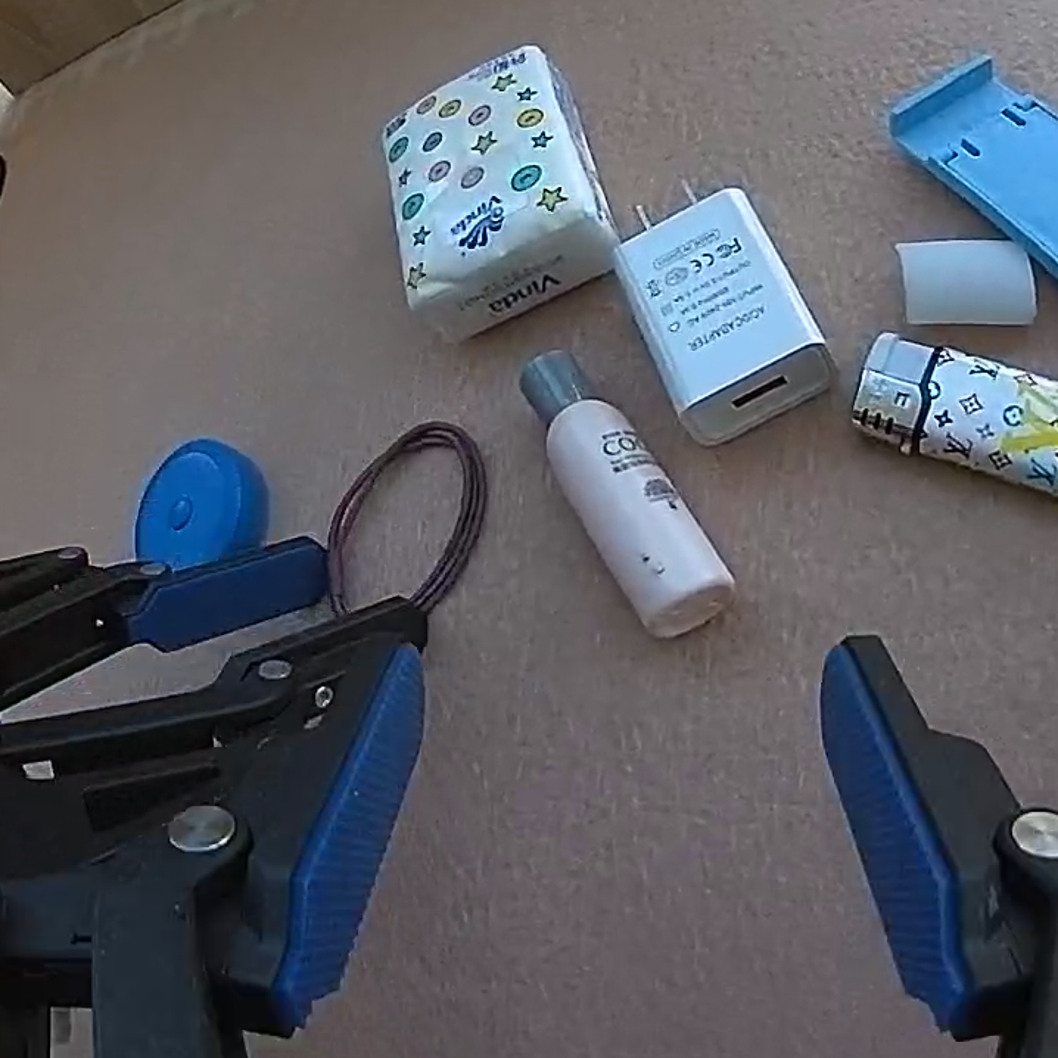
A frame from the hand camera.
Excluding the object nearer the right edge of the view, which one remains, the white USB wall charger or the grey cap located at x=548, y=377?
the grey cap
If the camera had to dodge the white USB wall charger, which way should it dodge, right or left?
left
